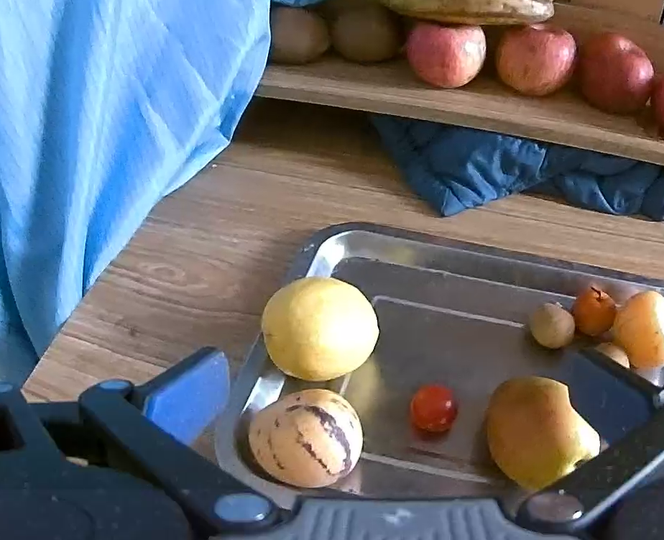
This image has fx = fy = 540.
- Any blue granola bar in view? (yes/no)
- No
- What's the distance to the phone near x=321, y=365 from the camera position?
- I can't find the phone in this picture.
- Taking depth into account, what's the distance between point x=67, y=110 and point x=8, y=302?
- Around 15.4 centimeters
